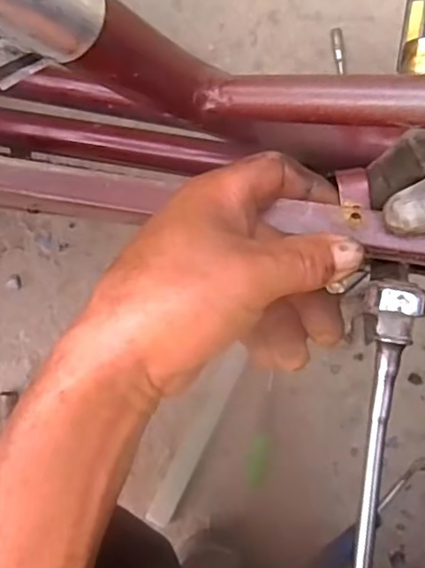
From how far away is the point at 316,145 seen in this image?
12.74 inches

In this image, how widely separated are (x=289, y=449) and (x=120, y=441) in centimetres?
46.4

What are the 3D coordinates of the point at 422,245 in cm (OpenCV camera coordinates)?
(10.4, -1.9, 28.8)

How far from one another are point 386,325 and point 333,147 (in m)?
0.141

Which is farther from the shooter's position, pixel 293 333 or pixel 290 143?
pixel 290 143

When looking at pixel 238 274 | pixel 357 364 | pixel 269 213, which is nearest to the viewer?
pixel 238 274

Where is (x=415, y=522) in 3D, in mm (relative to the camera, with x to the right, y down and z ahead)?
(230, 268, 678)

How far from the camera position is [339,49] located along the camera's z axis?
26.59 inches

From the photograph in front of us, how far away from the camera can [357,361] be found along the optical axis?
0.673 metres

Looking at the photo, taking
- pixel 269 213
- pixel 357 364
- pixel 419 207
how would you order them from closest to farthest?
pixel 419 207 → pixel 269 213 → pixel 357 364

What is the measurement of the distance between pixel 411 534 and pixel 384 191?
527 mm

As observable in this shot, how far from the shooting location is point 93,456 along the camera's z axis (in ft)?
0.843

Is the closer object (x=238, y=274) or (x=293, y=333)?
(x=238, y=274)

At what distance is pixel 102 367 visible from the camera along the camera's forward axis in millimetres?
236

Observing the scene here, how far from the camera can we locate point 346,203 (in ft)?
0.955

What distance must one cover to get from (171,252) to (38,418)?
0.086 m

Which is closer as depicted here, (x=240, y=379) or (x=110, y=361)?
(x=110, y=361)

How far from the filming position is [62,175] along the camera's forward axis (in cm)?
31.9

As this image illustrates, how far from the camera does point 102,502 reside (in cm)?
27.0

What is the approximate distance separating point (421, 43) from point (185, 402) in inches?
19.06

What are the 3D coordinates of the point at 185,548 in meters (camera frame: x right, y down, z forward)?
(-0.030, 0.302, 0.700)

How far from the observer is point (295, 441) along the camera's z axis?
69.0cm
